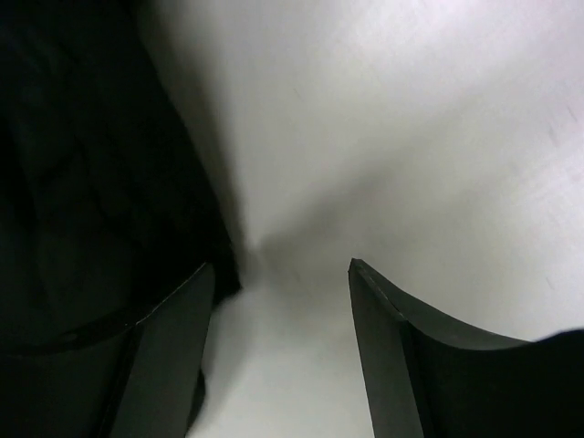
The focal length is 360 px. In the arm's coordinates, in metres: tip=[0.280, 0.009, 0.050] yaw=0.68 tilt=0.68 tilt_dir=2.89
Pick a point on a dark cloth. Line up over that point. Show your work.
Dark cloth: pixel (110, 216)
Where the gripper would land: (307, 245)
Offset right in the picture ≈ -0.078 m
Offset up in the picture ≈ 0.016 m
Picture right, in the arm's axes = (cos(yaw), sin(yaw)) = (cos(0.68), sin(0.68)) = (0.778, 0.629)
Picture up, in the arm's axes = (-sin(yaw), cos(yaw)) = (-0.629, 0.778)
Move = offset right · picture right + offset up · picture up = -0.078 · (0.778, 0.629) + 0.016 · (-0.629, 0.778) = (-0.071, -0.037) m
New position = tip + move = (0.280, 0.009) + (-0.071, -0.037) = (0.209, -0.028) m
Distance to move = √((-0.071)² + (-0.037)²) = 0.080 m
Lined up before the move (within 0.02 m)? 0.080 ≥ 0.02, so no
